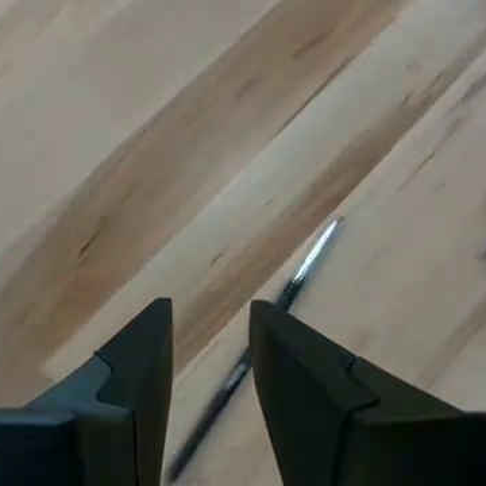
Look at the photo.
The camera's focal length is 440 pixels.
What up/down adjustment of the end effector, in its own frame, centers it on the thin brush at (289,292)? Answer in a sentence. The up/down move of the end effector in its own frame that lines it up with the thin brush at (289,292) is 0.031 m down.
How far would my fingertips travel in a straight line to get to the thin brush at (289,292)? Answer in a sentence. The gap between the jaw tips and the thin brush at (289,292) is about 0.097 m.
